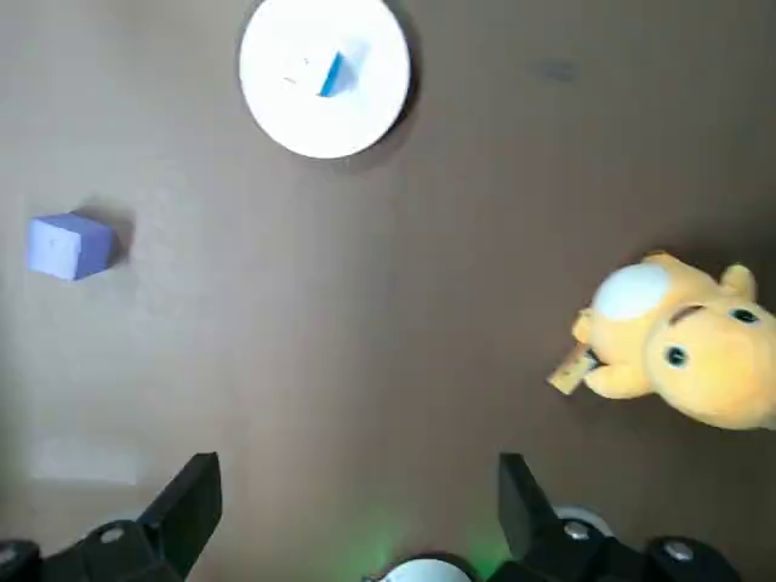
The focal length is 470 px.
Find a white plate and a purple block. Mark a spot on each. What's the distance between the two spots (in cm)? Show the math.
White plate: pixel (335, 126), depth ≈ 53.4 cm
Purple block: pixel (68, 249), depth ≈ 53.8 cm
Gap in the image plane ≈ 33.9 cm
Depth gap = 53.8 - 53.4 = 0.4 cm
Distance = √(gap in the image plane² + depth gap²) = √(33.9² + 0.4²) = 33.9 cm
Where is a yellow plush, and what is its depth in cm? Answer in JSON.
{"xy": [677, 334], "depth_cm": 40.0}
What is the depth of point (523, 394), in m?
0.618
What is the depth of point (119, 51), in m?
0.534
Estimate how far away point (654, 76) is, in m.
0.511
